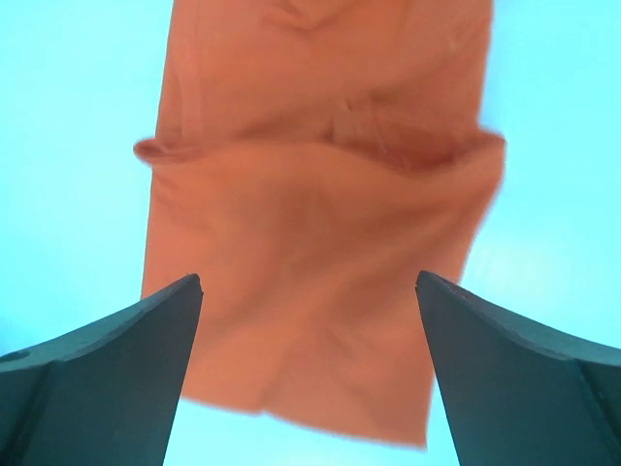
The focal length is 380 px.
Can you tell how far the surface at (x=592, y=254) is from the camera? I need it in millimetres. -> ~228mm.
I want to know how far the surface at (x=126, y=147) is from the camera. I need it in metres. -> ~0.283m.
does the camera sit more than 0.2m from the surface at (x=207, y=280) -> Yes.
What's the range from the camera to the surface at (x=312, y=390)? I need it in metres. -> ~0.254m.
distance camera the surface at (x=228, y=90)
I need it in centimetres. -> ~25.0cm.
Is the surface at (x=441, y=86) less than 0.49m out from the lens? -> Yes.
